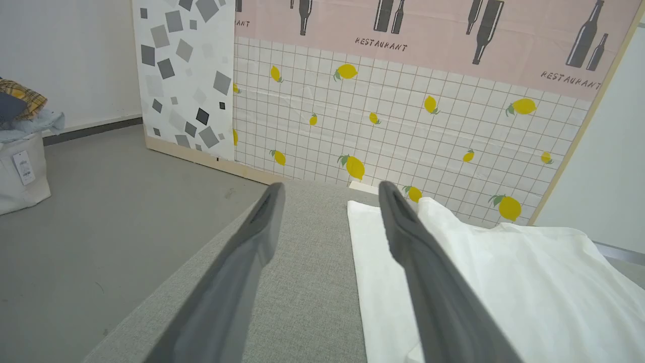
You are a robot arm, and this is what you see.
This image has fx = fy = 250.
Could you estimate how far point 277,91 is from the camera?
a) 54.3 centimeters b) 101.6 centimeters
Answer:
b)
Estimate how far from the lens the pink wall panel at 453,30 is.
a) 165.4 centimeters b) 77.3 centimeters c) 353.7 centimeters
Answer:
b)
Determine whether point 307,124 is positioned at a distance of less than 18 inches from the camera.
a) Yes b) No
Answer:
b)
